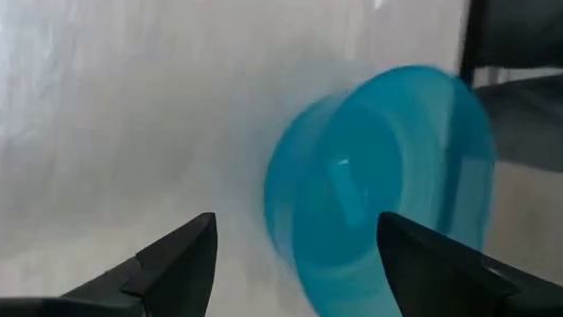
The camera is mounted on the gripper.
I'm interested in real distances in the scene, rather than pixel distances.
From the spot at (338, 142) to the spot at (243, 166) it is 0.056 m.
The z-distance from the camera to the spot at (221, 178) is 0.187 m.
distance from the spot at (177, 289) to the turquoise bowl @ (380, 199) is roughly 0.157 m
